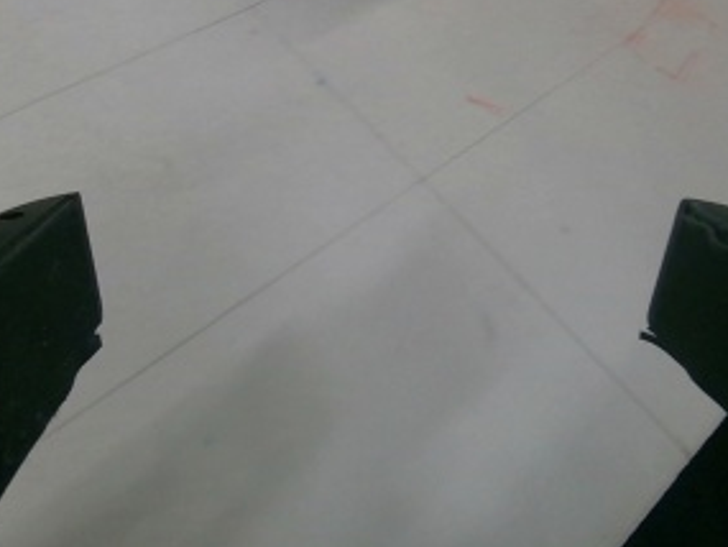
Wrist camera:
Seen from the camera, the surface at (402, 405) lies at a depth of 14.1 centimeters.
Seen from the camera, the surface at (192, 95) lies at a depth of 17.3 centimeters.
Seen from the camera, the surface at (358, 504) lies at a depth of 12.9 centimeters.
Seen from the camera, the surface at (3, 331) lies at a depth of 6.4 centimeters.
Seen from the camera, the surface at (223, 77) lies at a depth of 17.8 centimeters.
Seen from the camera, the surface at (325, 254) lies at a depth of 15.6 centimeters.
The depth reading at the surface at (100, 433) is 12.5 centimeters.
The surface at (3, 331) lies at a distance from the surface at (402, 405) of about 9.7 centimeters.
